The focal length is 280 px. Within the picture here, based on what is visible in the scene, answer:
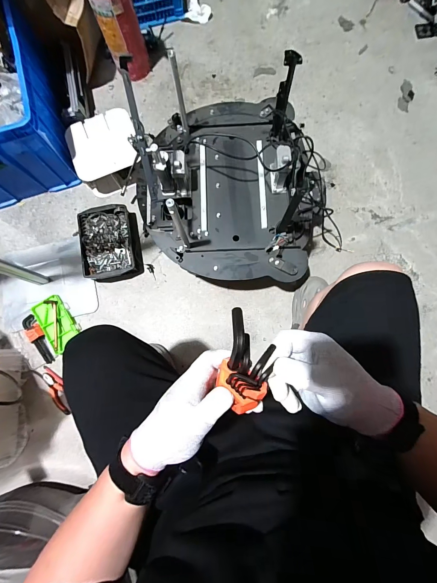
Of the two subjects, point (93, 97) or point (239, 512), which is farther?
point (93, 97)

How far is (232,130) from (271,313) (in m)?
0.615

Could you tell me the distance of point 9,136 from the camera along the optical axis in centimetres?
83.9

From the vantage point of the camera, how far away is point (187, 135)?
90.2 cm

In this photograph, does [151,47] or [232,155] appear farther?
[151,47]

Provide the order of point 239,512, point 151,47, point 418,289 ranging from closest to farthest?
point 239,512
point 418,289
point 151,47

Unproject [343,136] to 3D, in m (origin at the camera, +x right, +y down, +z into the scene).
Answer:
(0.476, -0.589, 1.046)

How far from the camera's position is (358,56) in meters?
1.104

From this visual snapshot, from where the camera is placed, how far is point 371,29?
110.9cm

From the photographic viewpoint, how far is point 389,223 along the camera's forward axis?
38.68 inches

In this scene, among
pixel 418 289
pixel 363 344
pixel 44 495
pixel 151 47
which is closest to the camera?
pixel 363 344

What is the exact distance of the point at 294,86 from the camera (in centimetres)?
109.3

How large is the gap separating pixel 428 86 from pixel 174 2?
1058 mm

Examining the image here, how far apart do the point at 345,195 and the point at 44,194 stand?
1.153 metres

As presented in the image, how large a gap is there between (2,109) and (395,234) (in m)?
1.327

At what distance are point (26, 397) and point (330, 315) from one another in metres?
0.999

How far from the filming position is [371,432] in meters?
0.296

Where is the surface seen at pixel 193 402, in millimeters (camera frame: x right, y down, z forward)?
(-27, 117, 291)

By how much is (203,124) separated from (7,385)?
3.382 ft

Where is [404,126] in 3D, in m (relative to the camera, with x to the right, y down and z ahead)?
(0.690, -0.612, 1.025)

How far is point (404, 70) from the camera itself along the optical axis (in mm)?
1065

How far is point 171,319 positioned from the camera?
37.80 inches

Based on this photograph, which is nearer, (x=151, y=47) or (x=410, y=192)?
(x=410, y=192)
